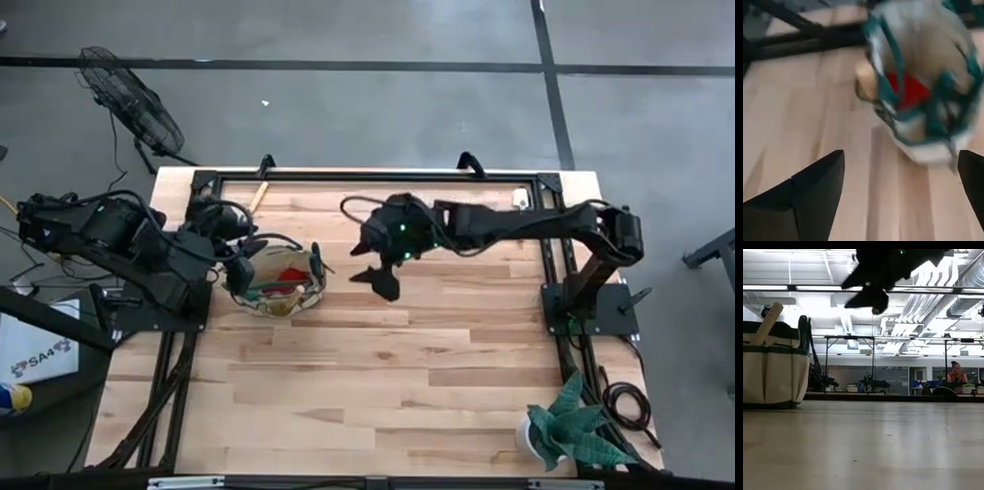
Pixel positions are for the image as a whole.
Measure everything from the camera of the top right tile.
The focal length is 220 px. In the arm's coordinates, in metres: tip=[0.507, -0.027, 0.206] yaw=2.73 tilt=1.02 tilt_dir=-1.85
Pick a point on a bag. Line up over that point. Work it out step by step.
Bag: at (928, 74)
Spot straight below the gripper: (927, 231)
Error right in the image ≈ 0.030 m
Error up in the image ≈ 0.224 m
Image right, in the arm's axes = (cos(yaw), sin(yaw)) = (cos(2.73), sin(2.73)) = (-0.916, 0.400)
Image up, in the arm's axes = (-sin(yaw), cos(yaw)) = (-0.400, -0.916)
Move = error right × image right + error up × image up = 0.030 × (-0.916, 0.400) + 0.224 × (-0.400, -0.916) = (-0.117, -0.193) m
Target = tip + move = (0.507, -0.027) + (-0.117, -0.193) = (0.390, -0.220) m
Distance to move = √((-0.117)² + (-0.193)²) = 0.226 m
Already lined up (within 0.02 m)? 0.226 ≥ 0.02, so no
